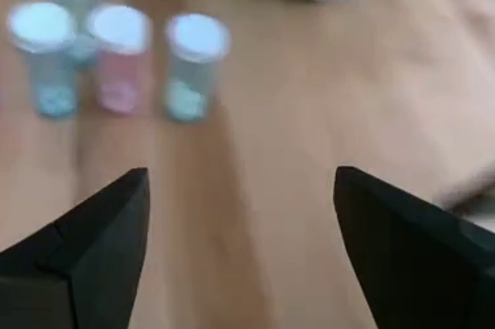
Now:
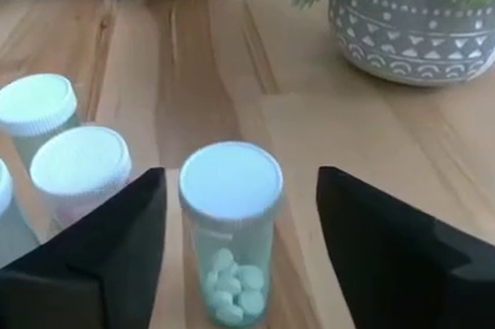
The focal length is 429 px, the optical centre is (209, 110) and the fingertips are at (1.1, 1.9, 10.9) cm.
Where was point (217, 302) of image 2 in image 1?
[176, 105]
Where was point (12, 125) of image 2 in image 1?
out of view
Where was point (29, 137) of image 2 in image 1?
out of view
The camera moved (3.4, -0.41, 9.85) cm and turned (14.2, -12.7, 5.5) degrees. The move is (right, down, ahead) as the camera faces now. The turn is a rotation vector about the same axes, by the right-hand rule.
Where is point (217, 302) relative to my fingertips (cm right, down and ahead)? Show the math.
Match in image 1: (176, 105)
Lens distortion: small
With the camera's turn undone = (176, 105) rotated by (-14.2, 12.7, -5.5) degrees = (277, 213)
Parallax in y = 213 - 302 = -89 px
Pixels from centre = 213 - 110 = 103 px
Depth = (focal length * move down - pixels from centre * move ahead) / parallax = (429 * (-0.41) - 103 * 9.85) / (-89) = (-175.89 - 1014.55) / (-89) = -1190.44 / (-89) = 13.4 cm
Right of the camera = (x - centre x) * depth / focal length = (217 - 209) * 13.4 / 429 = 0.2 cm
Down from the camera = (y - centre y) * depth / focal length = (302 - 110) * 13.4 / 429 = 6.0 cm
Offset = (right, down, depth) - fingertips = (0.2, 6.0, 13.4) - (1.1, 1.9, 10.9) = (-0.9, 4.1, 2.5) cm
Between the fingers? no
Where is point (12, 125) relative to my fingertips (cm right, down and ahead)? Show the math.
Match in image 1: out of view, so can't triangulate
Depth by eye: about 13.3 cm
Right of the camera = (x - centre x) * depth / focal length = (12 - 209) * 13.3 / 429 = -6.1 cm
Down from the camera = (y - centre y) * depth / focal length = (125 - 110) * 13.3 / 429 = 0.5 cm
Offset = (right, down, depth) - fingertips = (-6.1, 0.5, 13.3) - (1.1, 1.9, 10.9) = (-7.2, -1.4, 2.4) cm
Between the fingers? no
